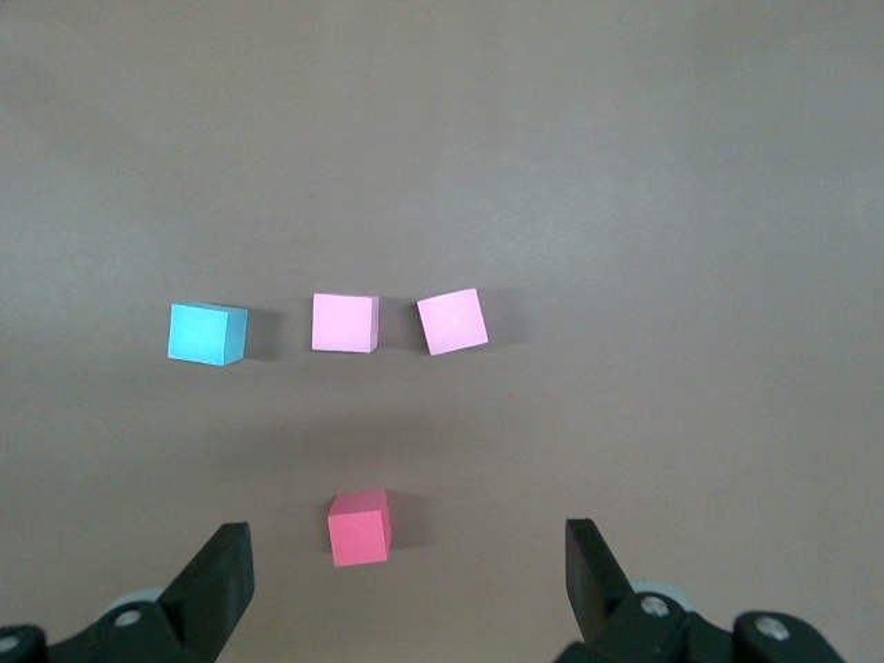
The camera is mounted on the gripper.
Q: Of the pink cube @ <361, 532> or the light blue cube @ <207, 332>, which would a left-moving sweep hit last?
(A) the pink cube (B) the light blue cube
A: (B) the light blue cube
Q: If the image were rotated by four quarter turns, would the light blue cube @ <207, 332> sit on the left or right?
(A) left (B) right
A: (A) left
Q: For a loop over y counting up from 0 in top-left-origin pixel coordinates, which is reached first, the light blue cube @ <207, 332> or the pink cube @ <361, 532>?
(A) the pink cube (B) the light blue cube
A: (B) the light blue cube
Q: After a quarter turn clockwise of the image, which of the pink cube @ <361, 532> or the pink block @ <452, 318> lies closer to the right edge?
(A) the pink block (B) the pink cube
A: (A) the pink block
